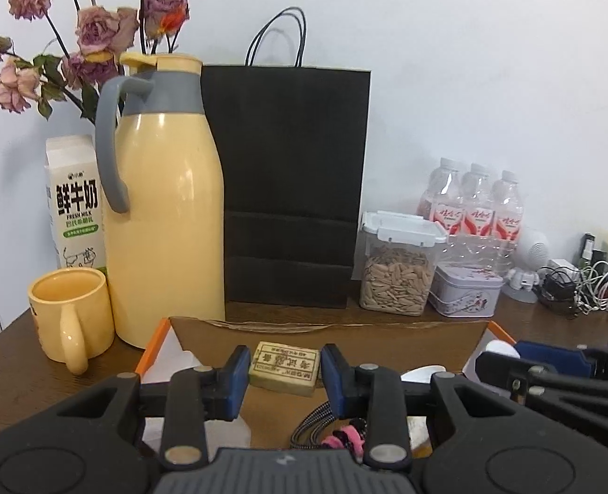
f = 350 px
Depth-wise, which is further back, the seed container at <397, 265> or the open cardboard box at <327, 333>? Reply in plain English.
That's the seed container.
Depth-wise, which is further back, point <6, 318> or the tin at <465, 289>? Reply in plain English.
That's point <6, 318>.
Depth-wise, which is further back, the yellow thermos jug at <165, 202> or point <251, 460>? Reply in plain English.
That's the yellow thermos jug at <165, 202>.
